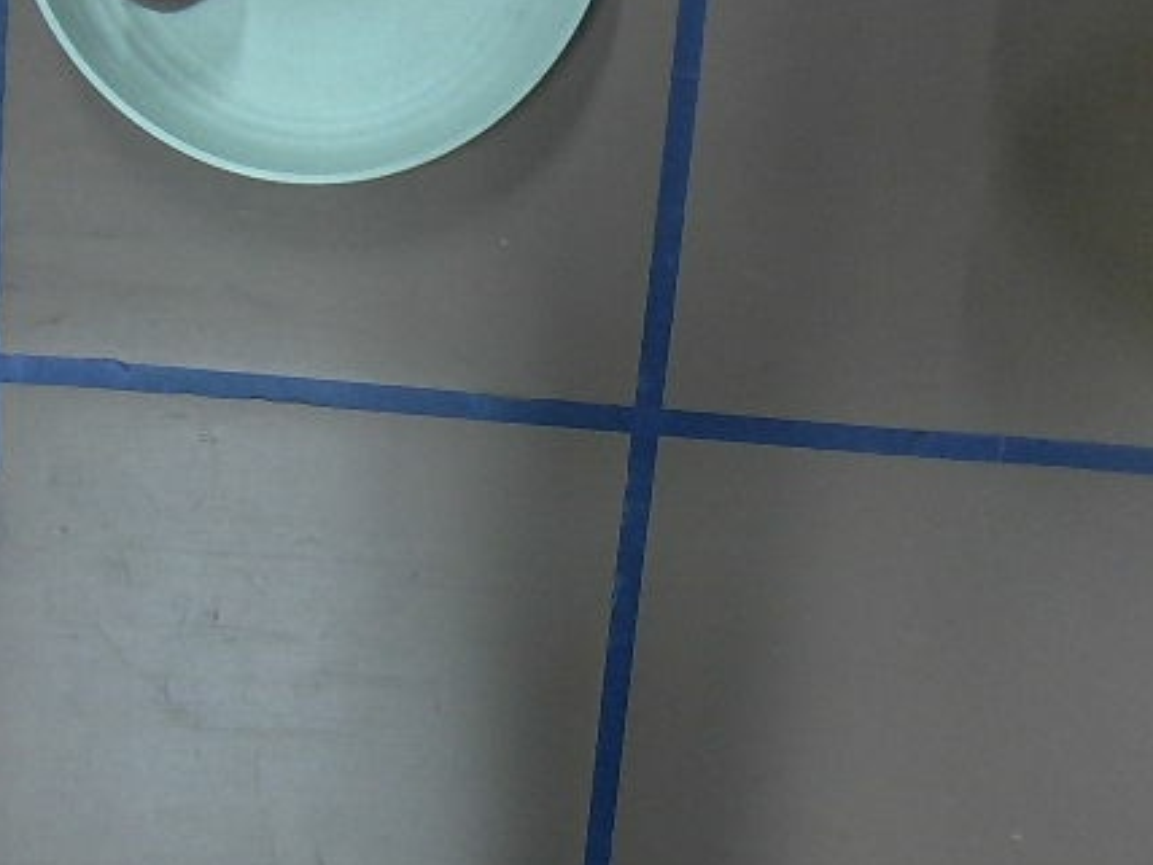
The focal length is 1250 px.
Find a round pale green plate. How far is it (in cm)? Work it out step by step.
Location: (365, 44)
Endpoints: (44, 13), (583, 13)
Apparent size = 583 - 44 = 539 px
Real size ≈ 17.7 cm
Depth = focal length * real size / apparent size = 1250 * 17.7 / 539 = 41.0 cm
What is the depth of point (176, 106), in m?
0.43
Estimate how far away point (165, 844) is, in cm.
47.9
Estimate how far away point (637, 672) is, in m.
0.47
